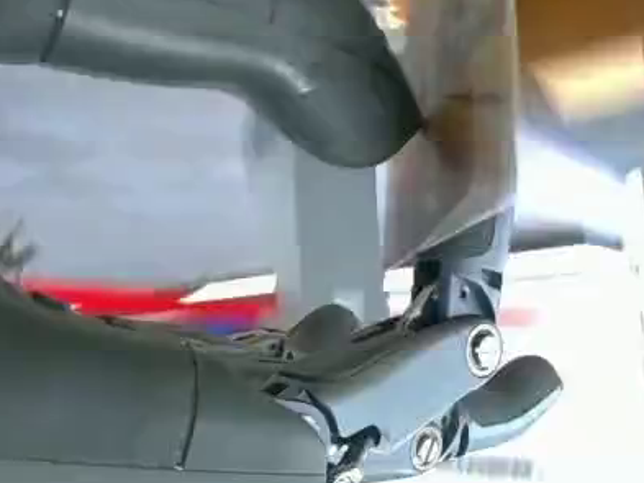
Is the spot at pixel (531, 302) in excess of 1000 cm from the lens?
no
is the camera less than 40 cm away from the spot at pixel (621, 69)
yes
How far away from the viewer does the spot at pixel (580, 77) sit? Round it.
22 cm
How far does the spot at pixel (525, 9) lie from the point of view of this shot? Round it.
23 cm
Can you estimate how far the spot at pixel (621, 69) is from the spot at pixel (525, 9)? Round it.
4 cm
